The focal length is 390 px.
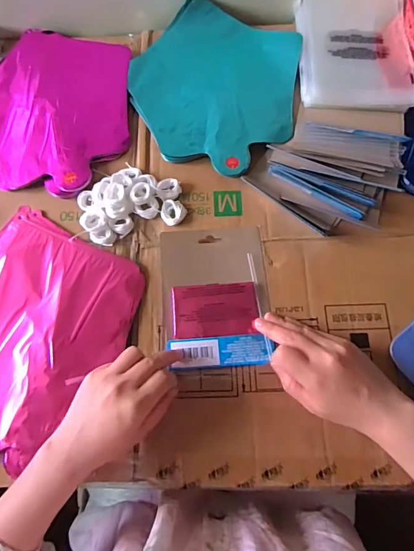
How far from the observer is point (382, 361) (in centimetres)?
42.8

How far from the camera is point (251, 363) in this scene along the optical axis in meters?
0.43

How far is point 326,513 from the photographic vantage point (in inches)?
18.04

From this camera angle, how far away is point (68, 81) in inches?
19.71

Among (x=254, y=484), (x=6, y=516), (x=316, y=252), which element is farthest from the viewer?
(x=316, y=252)

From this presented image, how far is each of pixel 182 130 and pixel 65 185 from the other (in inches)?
6.36

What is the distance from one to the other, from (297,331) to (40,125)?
403 mm

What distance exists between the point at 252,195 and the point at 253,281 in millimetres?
107

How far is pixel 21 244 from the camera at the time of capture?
1.465ft

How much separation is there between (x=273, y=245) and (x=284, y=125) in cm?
15.1

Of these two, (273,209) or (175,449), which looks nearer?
(175,449)

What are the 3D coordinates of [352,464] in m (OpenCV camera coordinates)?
(0.142, 0.183, 0.414)

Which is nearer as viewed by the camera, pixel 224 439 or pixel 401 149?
pixel 224 439

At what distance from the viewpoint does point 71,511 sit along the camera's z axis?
0.57 m

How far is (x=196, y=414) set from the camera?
42.3 centimetres

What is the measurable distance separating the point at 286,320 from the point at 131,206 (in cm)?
21.8

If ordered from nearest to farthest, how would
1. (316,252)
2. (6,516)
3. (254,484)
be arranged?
(6,516), (254,484), (316,252)

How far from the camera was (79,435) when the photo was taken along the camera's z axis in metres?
0.35

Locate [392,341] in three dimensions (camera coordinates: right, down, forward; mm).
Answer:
(195, 67, 430)

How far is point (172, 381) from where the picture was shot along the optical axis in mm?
389

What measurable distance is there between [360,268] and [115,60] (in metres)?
0.42

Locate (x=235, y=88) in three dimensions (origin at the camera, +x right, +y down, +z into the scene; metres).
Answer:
(0.038, -0.246, 0.491)

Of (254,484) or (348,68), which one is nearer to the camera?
(254,484)
